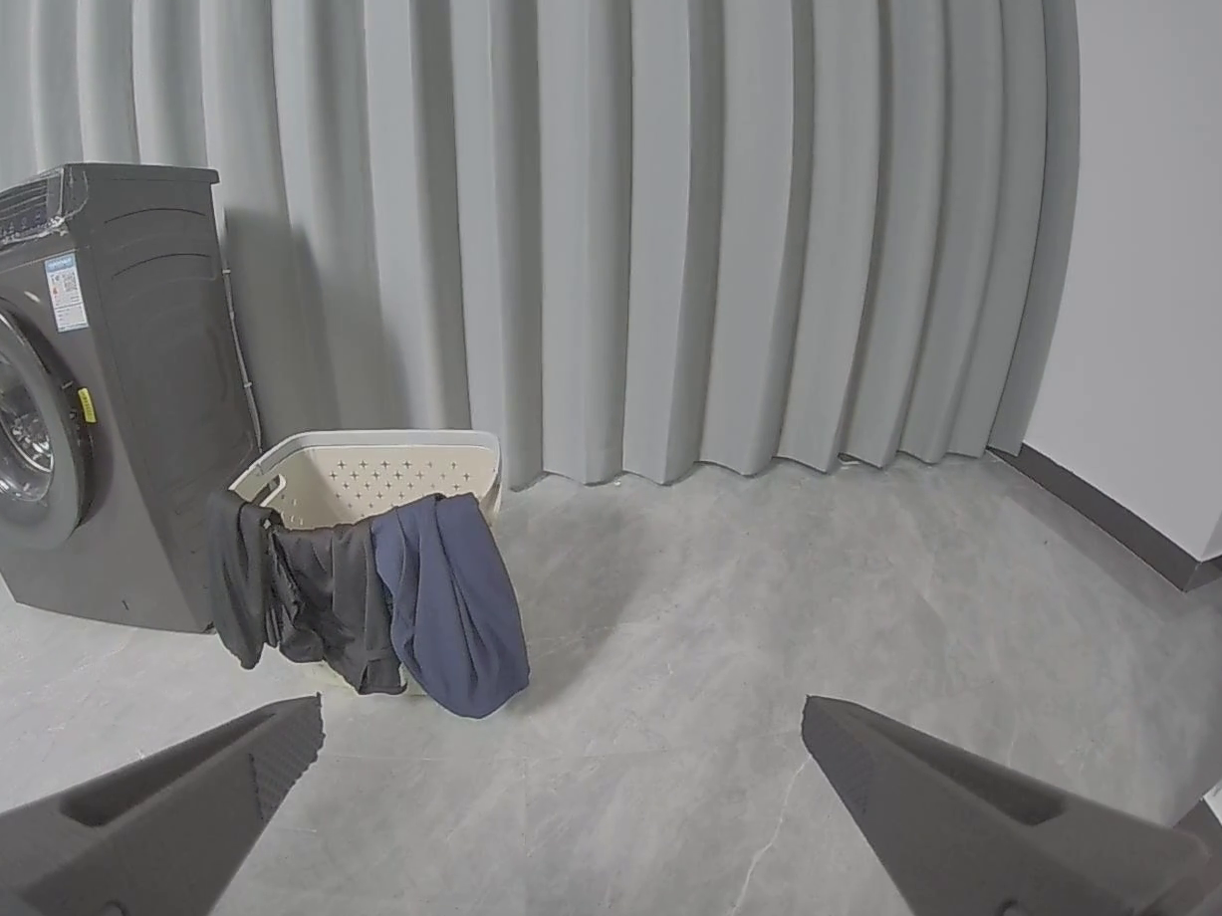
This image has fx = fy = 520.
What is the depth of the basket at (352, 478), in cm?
80.8
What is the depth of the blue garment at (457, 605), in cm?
63.9
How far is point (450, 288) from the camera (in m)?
1.163
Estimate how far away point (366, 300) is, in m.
1.180
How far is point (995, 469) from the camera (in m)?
1.371
